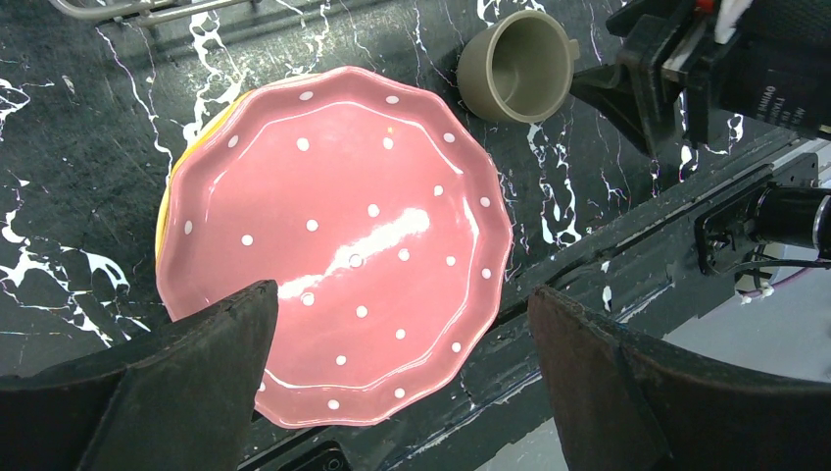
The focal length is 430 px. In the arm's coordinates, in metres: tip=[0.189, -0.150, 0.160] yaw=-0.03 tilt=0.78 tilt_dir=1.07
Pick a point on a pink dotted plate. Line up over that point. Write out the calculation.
Pink dotted plate: at (336, 200)
Spot straight below the gripper: (332, 239)
Gap right in the picture ≈ 0.003 m
Gap up in the picture ≈ 0.022 m
Picture right, in the arm's axes = (cos(yaw), sin(yaw)) = (cos(-0.03), sin(-0.03)) = (1.000, -0.030)
Picture up, in the arm's axes = (-sin(yaw), cos(yaw)) = (0.030, 1.000)
Move = gap right · picture right + gap up · picture up = 0.003 · (1.000, -0.030) + 0.022 · (0.030, 1.000) = (0.004, 0.022) m
Target = tip + move = (0.189, -0.150) + (0.004, 0.022) = (0.193, -0.128) m
Distance to move = √(0.004² + 0.022²) = 0.022 m
Lined up already (within 0.02 m)? 0.022 ≥ 0.02, so no
